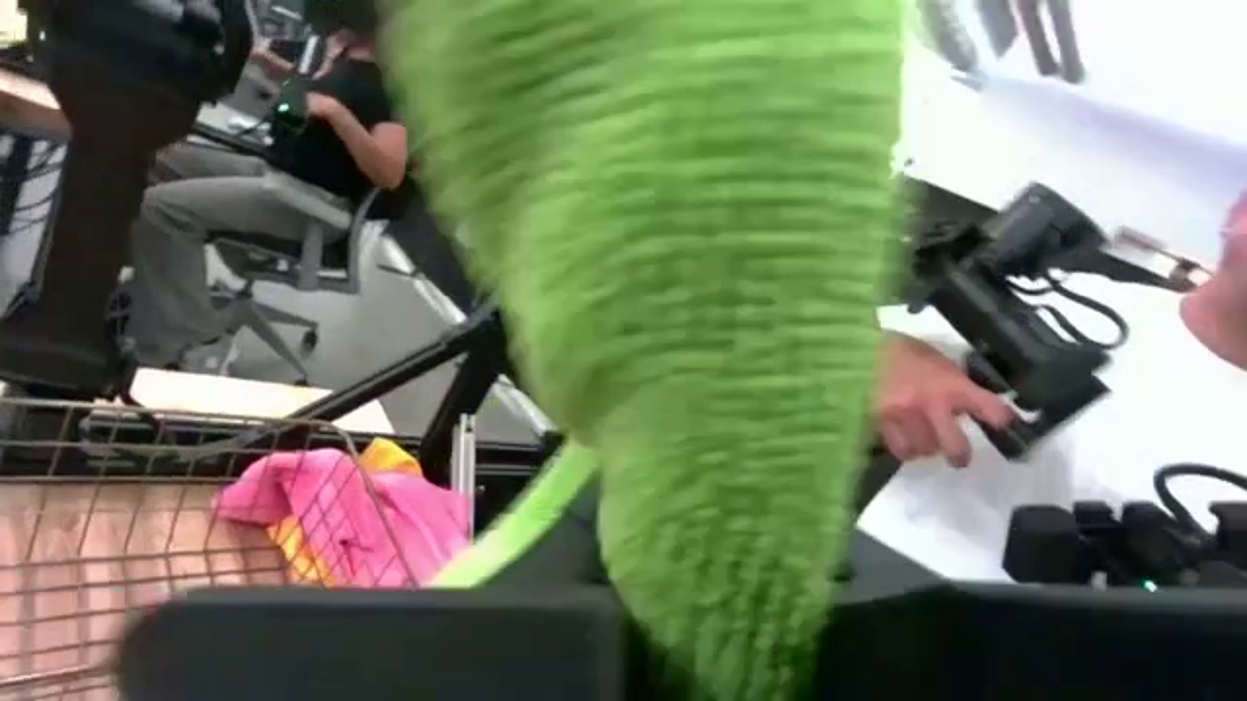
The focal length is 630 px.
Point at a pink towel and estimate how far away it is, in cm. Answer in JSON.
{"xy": [382, 522], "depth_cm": 60.7}
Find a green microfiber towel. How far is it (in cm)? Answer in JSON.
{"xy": [655, 135], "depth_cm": 5.7}
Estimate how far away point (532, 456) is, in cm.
94.2
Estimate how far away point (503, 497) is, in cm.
88.4
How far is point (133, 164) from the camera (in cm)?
39.2
